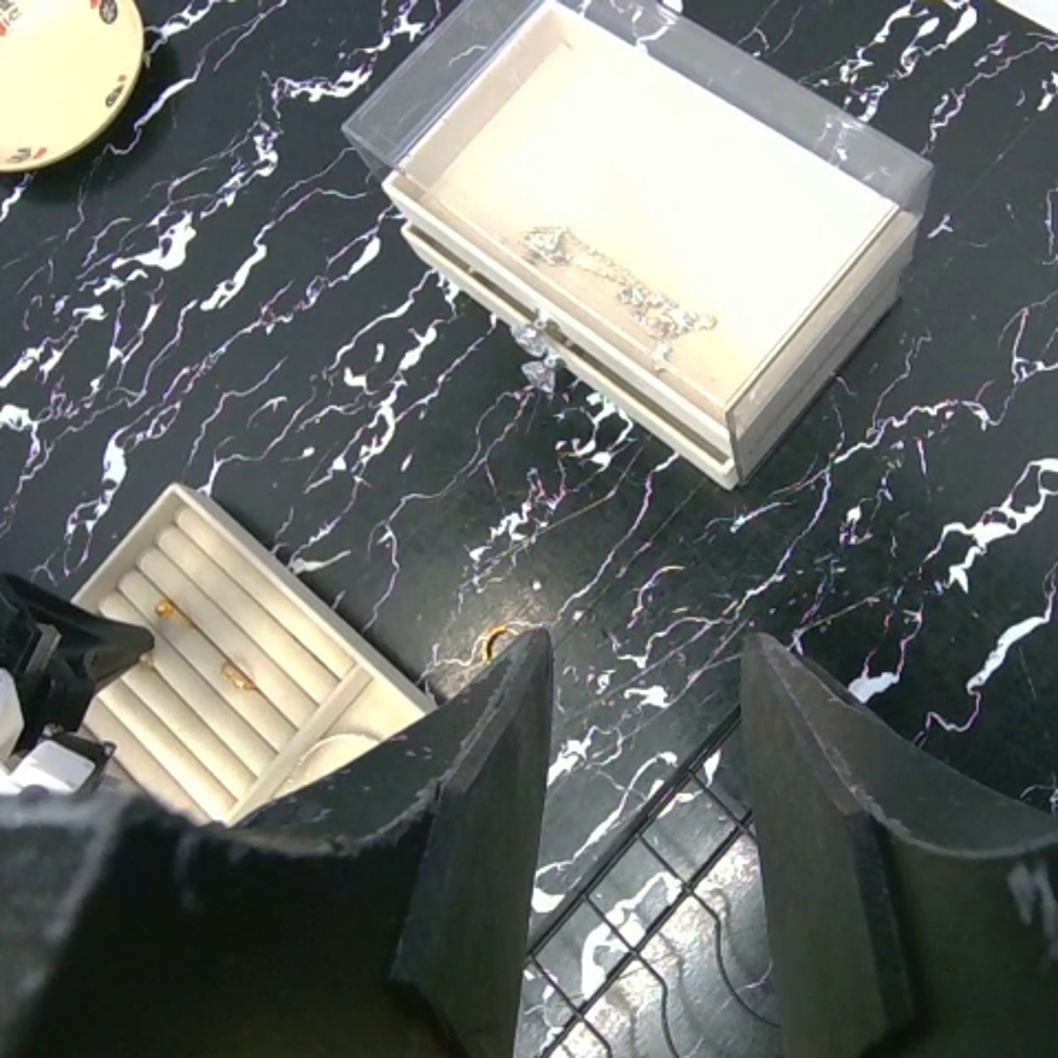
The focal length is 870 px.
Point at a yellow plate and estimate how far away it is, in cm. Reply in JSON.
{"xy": [36, 71], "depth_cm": 57.1}
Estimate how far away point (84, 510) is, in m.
0.493
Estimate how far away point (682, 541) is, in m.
0.435
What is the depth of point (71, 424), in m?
0.508
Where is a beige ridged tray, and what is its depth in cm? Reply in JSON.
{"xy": [256, 695], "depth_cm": 43.6}
